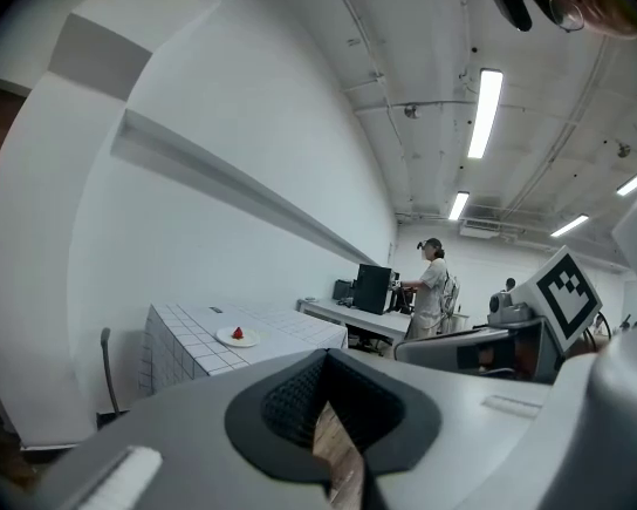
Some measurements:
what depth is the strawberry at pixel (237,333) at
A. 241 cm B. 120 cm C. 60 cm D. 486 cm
C
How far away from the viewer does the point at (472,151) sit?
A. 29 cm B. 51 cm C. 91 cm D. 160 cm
D
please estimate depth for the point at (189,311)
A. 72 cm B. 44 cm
A
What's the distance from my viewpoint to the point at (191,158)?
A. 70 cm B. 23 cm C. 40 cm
A
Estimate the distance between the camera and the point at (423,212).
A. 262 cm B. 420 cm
B
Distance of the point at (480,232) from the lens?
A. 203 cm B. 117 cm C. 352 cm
C
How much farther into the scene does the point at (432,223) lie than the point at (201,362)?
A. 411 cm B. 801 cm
A
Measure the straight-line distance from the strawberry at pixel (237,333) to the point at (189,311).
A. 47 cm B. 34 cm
B
